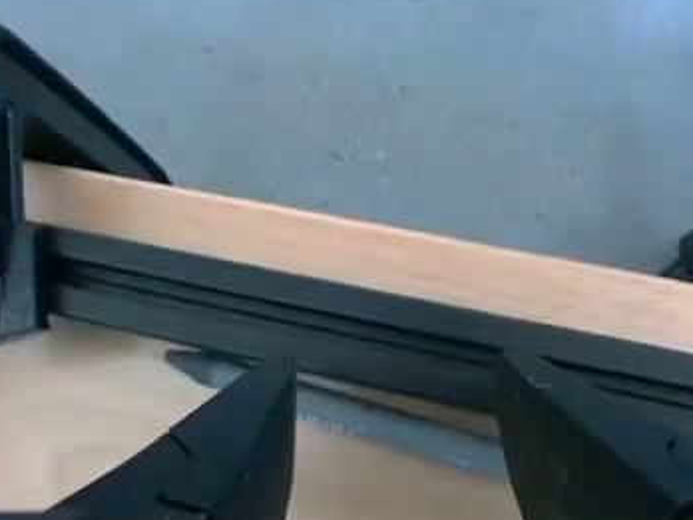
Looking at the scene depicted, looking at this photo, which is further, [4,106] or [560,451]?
[4,106]

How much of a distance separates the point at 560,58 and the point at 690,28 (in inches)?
8.30

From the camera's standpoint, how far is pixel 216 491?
0.062m

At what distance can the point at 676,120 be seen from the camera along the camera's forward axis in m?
1.010

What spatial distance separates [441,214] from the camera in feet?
3.300

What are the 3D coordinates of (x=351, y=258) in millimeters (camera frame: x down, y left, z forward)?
(0, -1, 157)

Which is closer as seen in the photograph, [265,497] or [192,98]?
[265,497]

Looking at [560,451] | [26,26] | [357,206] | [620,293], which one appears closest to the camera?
[560,451]

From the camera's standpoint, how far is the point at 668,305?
14.6cm

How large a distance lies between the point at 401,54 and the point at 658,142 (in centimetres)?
42.6

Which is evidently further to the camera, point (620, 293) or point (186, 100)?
point (186, 100)

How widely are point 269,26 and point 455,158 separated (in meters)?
0.390

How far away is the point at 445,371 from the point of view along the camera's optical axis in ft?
0.442

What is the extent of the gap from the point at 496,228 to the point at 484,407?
0.887 metres

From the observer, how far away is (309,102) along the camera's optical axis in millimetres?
1063

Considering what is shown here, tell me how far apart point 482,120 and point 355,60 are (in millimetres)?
232

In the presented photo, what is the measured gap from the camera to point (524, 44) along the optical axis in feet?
3.472

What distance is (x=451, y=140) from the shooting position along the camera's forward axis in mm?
1031

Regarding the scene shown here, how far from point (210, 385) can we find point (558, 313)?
8.3cm

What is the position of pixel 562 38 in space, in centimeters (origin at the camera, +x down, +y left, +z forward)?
(-35.8, -35.0, 105.6)

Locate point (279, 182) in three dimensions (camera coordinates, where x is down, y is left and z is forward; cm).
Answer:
(-12.4, 10.8, 103.9)

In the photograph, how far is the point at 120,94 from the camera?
3.603 feet

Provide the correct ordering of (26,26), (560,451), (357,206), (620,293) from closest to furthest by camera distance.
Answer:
(560,451), (620,293), (357,206), (26,26)
